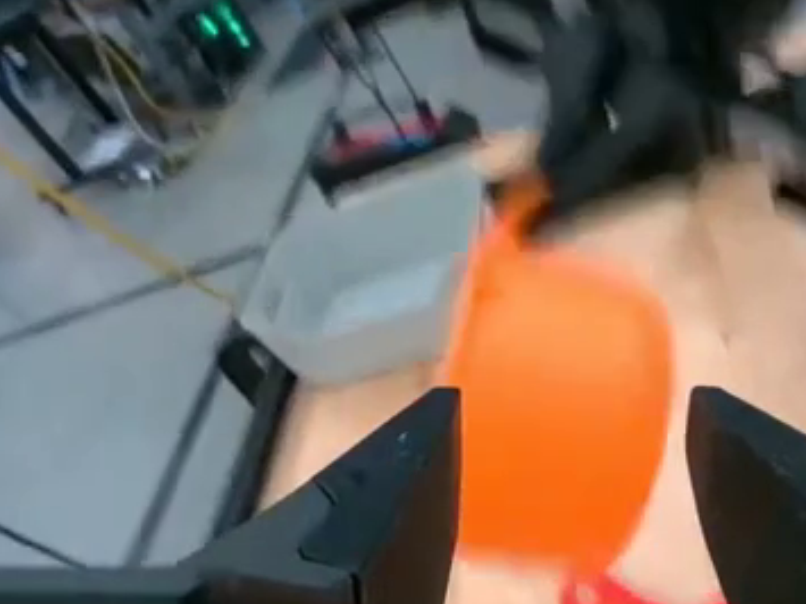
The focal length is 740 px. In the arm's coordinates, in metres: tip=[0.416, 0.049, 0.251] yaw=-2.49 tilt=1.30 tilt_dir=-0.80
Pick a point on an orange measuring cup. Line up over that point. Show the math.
Orange measuring cup: pixel (557, 362)
Where the gripper would land: below the picture
Offset right in the picture ≈ -0.014 m
Offset up in the picture ≈ 0.059 m
Picture right, in the arm's axes = (cos(yaw), sin(yaw)) = (cos(-2.49), sin(-2.49)) = (-0.795, -0.606)
Picture up, in the arm's axes = (-sin(yaw), cos(yaw)) = (0.606, -0.795)
Move = offset right × picture right + offset up × picture up = -0.014 × (-0.795, -0.606) + 0.059 × (0.606, -0.795) = (0.047, -0.038) m
Goal = tip + move = (0.416, 0.049) + (0.047, -0.038) = (0.463, 0.011) m
Length of the move = √(0.047² + (-0.038)²) = 0.060 m
Already lined up (within 0.02 m)? 0.060 ≥ 0.02, so no
